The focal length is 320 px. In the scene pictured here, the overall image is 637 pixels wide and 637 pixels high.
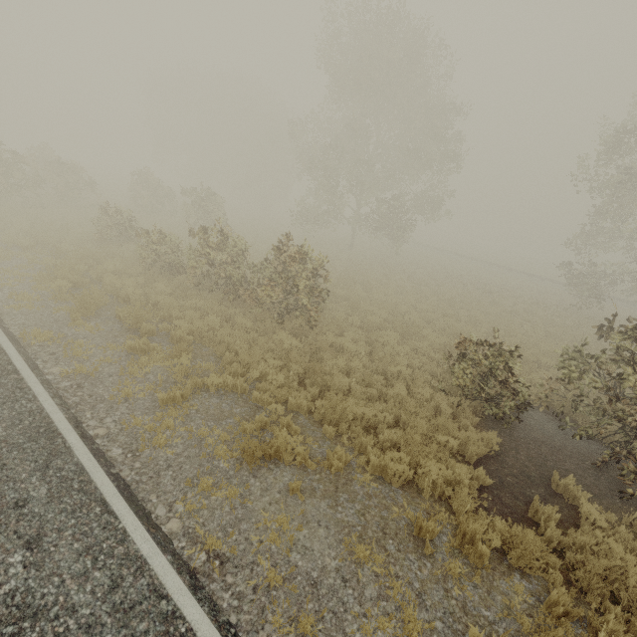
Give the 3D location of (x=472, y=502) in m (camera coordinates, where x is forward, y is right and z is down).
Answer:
(5.61, 2.71, 3.24)

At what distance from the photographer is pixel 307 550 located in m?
4.46

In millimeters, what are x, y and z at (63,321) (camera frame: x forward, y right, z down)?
(8688, -6964, 95)

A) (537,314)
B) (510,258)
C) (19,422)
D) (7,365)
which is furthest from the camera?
(510,258)

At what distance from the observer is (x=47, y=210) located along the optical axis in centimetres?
2009

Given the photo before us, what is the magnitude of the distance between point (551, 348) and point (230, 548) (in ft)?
48.5

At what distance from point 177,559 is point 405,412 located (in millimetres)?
5358

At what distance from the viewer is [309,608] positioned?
3.85 meters

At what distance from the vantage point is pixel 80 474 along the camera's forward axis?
465cm

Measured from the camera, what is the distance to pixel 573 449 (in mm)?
8312

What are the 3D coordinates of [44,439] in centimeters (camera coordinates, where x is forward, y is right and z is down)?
(505, -435, 192)

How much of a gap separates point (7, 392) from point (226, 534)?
485cm

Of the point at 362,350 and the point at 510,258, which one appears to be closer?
the point at 362,350

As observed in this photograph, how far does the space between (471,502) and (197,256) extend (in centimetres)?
1121

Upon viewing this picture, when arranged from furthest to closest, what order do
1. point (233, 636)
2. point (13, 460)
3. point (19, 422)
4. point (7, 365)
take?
point (7, 365) > point (19, 422) > point (13, 460) > point (233, 636)

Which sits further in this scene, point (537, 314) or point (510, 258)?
point (510, 258)

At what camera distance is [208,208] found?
73.6 ft

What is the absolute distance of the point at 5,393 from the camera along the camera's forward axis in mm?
5742

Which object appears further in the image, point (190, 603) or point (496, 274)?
point (496, 274)

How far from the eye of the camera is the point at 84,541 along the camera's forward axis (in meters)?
3.86

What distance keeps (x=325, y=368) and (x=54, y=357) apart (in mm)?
6453

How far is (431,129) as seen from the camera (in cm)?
2392
